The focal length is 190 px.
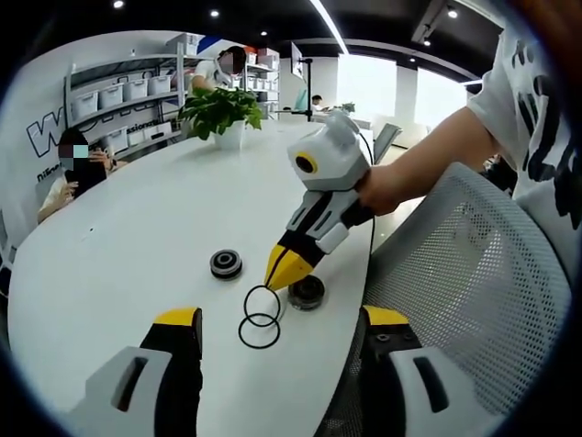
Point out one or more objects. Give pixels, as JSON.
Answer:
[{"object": "sleeve", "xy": [499, 97]}]

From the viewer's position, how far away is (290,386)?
0.429 feet

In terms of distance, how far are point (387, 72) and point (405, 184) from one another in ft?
18.85

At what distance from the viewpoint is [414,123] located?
3991mm

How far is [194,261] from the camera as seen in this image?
0.864ft

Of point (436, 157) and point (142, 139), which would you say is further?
point (142, 139)

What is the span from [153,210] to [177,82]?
98.55 inches

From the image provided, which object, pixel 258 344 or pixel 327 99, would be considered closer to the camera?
pixel 258 344

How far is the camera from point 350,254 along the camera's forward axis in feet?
0.93

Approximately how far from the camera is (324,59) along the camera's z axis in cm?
410.8

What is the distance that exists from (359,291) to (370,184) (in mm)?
134

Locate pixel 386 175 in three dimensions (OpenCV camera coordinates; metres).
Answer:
(0.113, -0.051, 0.208)

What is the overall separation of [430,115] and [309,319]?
5.83 m

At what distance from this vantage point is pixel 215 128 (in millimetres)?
702

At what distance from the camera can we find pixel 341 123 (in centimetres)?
16.9

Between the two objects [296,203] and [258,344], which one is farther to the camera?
[296,203]

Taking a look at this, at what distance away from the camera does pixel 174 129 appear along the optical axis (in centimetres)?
229.1

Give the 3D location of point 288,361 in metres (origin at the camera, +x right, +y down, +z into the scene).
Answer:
(-0.002, 0.141, 0.154)
